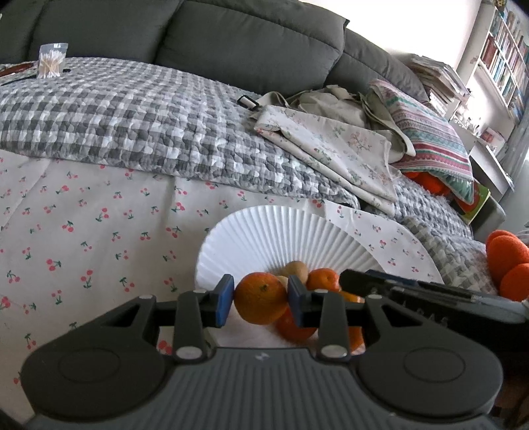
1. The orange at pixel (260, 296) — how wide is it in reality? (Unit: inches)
around 1.2 inches
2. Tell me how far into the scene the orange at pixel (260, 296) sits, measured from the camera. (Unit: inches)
around 5.3 inches
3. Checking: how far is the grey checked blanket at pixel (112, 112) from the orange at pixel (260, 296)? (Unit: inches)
around 12.6 inches
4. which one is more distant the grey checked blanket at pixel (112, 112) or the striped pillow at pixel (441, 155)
the striped pillow
